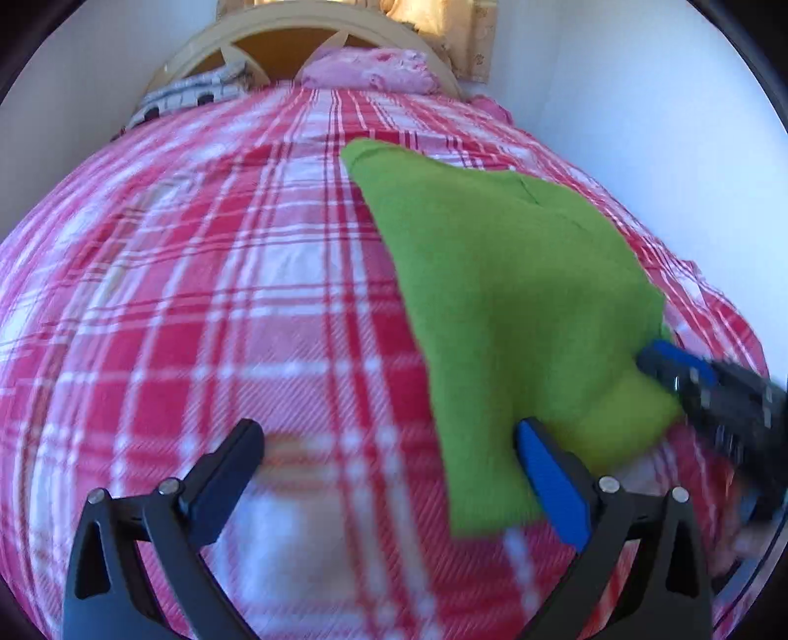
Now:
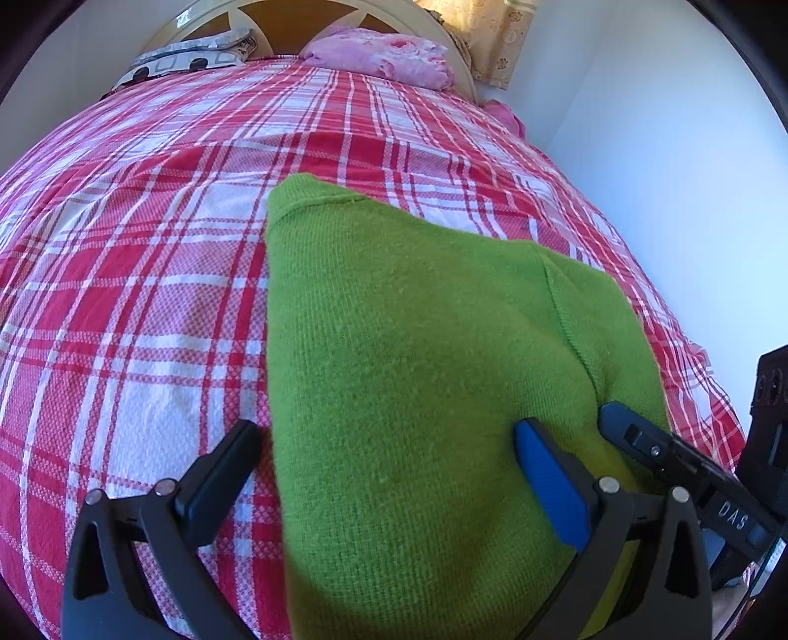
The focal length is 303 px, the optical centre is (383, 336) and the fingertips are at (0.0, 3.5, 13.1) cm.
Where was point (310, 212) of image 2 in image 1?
[379, 153]
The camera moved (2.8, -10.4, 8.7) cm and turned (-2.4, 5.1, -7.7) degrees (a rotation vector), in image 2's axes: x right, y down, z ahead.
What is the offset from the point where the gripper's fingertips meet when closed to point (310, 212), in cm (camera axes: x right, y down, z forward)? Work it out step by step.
In image 1: (379, 153)
Lens distortion: too large to triangulate
Estimated depth ≈ 14.0 cm
Right of the camera ≈ -3.7 cm
Down from the camera ≈ -6.3 cm
From the fingertips = (right, down, depth) − fingertips = (-3.7, -6.3, 14.0) − (0.0, 3.5, 13.1) = (-3.7, -9.8, 0.9) cm
If I closed now, would that point be between the fingertips? no
